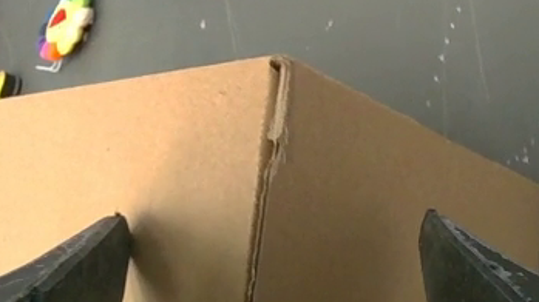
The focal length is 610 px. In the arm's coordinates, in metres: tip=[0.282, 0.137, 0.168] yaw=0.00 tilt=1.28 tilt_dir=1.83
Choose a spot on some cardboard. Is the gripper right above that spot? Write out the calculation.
Cardboard: pixel (272, 190)
Where the gripper would land: (276, 227)
Offset right in the image ≈ 0.017 m
Offset up in the image ≈ 0.003 m
Image right, in the arm's axes = (cos(yaw), sin(yaw)) = (cos(0.00), sin(0.00)) = (1.000, 0.000)
Image up, in the arm's axes = (-sin(yaw), cos(yaw)) = (0.000, 1.000)
Move = offset right · image right + offset up · image up = 0.017 · (1.000, 0.000) + 0.003 · (0.000, 1.000) = (0.017, 0.003) m
Goal = tip + move = (0.282, 0.137) + (0.017, 0.003) = (0.299, 0.140) m
Length of the move = √(0.017² + 0.003²) = 0.017 m
Lined up (within 0.02 m)? 0.017 < 0.02, so yes
